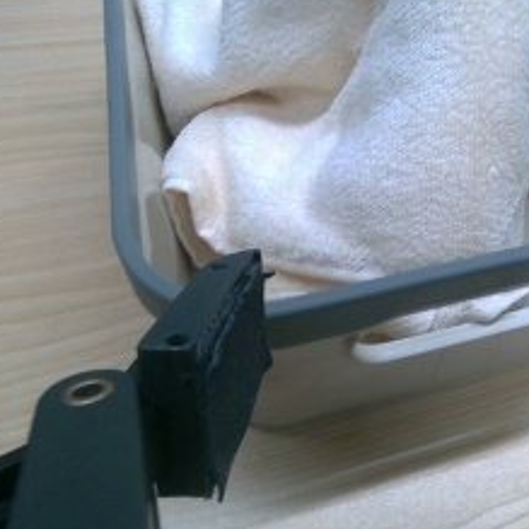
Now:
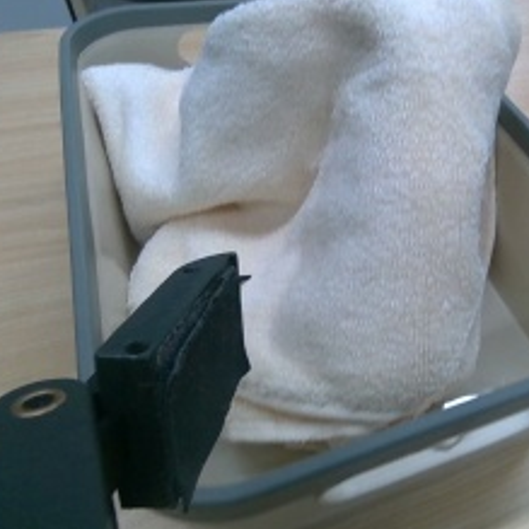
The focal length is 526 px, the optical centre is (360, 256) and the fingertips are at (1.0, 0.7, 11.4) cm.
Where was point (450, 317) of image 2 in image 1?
[496, 185]
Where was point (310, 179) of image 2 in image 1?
[352, 61]
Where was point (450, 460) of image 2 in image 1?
[490, 335]
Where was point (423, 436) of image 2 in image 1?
[462, 279]
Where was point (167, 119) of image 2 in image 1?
[208, 8]
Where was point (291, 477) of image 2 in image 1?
[329, 300]
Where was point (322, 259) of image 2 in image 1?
[364, 124]
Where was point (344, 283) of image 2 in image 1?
[387, 142]
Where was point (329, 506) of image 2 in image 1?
[363, 363]
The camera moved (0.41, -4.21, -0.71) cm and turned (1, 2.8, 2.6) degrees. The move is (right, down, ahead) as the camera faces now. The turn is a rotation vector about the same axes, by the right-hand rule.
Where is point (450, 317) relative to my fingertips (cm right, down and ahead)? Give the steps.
In image 1: (496, 185)
Lens distortion: small
Corrected for the turn = (496, 185) rotated by (-1, -2.8, -2.6) degrees = (466, 190)
Parallax in y = 190 - 317 = -127 px
Pixels from centre = 190 - 256 = -66 px
Depth = (focal length * move down - pixels from centre * move ahead) / parallax = (526 * (-4.21) - (-66) * (-0.71)) / (-127) = (-2214.46 - 46.86) / (-127) = -2261.32 / (-127) = 17.8 cm
Right of the camera = (x - centre x) * depth / focal length = (450 - 360) * 17.8 / 526 = 3.0 cm
Down from the camera = (y - centre y) * depth / focal length = (317 - 256) * 17.8 / 526 = 2.1 cm
Offset = (right, down, depth) - fingertips = (3.0, 2.1, 17.8) - (1.0, 0.7, 11.4) = (2.0, 1.4, 6.4) cm
Between the fingers? no
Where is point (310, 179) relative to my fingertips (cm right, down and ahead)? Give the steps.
In image 1: (352, 61)
Lens distortion: small
Corrected for the turn = (352, 61) rotated by (-1, -2.8, -2.6) degrees = (318, 72)
Parallax in y = 72 - 179 = -107 px
Pixels from centre = 72 - 256 = -184 px
Depth = (focal length * move down - pixels from centre * move ahead) / parallax = (526 * (-4.21) - (-184) * (-0.71)) / (-107) = (-2214.46 - 130.64) / (-107) = -2345.1 / (-107) = 21.9 cm
Right of the camera = (x - centre x) * depth / focal length = (310 - 360) * 21.9 / 526 = -2.1 cm
Down from the camera = (y - centre y) * depth / focal length = (179 - 256) * 21.9 / 526 = -3.2 cm
Offset = (right, down, depth) - fingertips = (-2.1, -3.2, 21.9) - (1.0, 0.7, 11.4) = (-3.1, -3.9, 10.5) cm
Between the fingers? no
